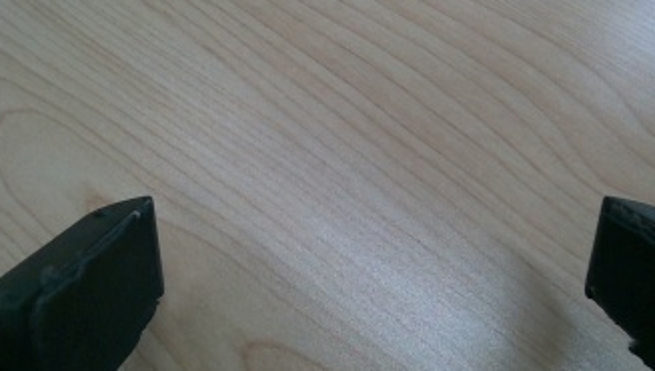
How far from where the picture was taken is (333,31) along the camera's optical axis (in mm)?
144

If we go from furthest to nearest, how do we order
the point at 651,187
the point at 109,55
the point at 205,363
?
1. the point at 109,55
2. the point at 651,187
3. the point at 205,363

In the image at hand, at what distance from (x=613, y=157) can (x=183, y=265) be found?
12.2 cm

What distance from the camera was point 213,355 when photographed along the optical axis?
98mm

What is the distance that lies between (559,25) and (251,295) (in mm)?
134

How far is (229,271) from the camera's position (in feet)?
0.35

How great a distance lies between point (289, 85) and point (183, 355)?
0.08 m

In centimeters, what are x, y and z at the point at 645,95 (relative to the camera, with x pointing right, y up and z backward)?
(9.9, 2.8, -13.3)

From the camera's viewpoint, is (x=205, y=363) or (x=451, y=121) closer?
(x=205, y=363)

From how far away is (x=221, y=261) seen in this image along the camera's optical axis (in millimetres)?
109

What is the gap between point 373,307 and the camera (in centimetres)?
10.3

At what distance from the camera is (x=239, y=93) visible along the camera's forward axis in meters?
0.13

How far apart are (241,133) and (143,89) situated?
0.04m

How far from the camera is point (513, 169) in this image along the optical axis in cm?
12.1

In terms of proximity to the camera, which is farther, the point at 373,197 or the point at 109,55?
the point at 109,55

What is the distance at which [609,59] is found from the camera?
14.0 cm

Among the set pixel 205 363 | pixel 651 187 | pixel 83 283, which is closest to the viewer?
pixel 83 283

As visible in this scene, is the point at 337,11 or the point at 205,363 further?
the point at 337,11

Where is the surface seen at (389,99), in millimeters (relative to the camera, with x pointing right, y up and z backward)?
(19, 26, -132)

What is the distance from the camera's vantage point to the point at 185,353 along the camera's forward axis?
0.324 feet

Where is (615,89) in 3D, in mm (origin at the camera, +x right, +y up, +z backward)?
(90, 30, -134)

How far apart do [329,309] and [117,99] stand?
3.49 inches

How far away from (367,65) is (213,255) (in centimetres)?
7.5
